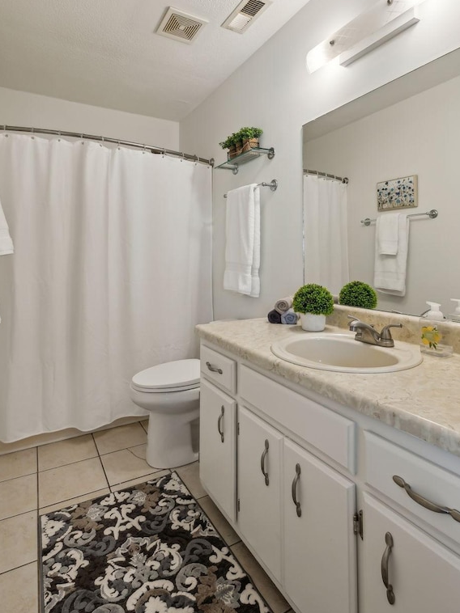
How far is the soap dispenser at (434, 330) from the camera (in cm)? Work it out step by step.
Edges: (436, 302), (435, 356)
Real span: about 17.7 cm
Apparent span = sqrt((436 - 435)^2 + (356 - 302)^2) = 54 px
Focal length: about 350 px
Depth = focal length * real span / apparent span = 350 * 17.7 / 54 = 114.7 cm
